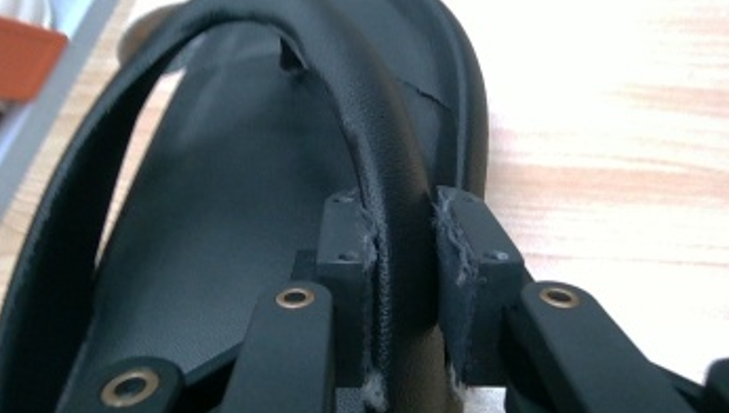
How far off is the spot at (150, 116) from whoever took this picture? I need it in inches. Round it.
roughly 8 in
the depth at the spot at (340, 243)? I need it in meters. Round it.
roughly 0.08 m
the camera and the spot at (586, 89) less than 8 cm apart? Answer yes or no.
no
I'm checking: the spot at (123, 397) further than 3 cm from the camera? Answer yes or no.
yes
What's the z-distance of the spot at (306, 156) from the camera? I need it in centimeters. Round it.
roughly 17 cm
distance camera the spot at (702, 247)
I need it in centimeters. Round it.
roughly 14 cm
